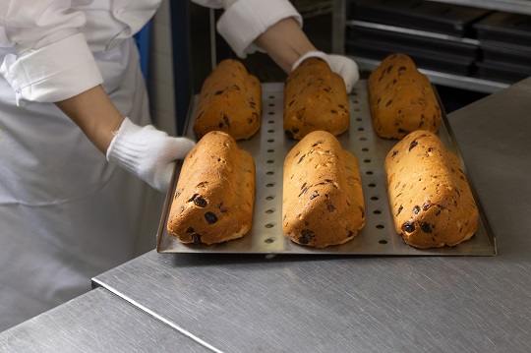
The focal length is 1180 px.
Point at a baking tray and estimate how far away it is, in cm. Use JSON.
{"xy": [272, 190], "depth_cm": 163.6}
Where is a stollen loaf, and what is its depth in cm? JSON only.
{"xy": [322, 193], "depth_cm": 151.6}
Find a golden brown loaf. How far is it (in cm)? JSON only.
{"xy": [429, 193], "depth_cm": 150.7}
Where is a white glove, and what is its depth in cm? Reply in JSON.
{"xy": [147, 152], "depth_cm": 169.8}
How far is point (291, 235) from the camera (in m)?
1.505
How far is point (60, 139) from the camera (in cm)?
197.4
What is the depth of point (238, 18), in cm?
202.2
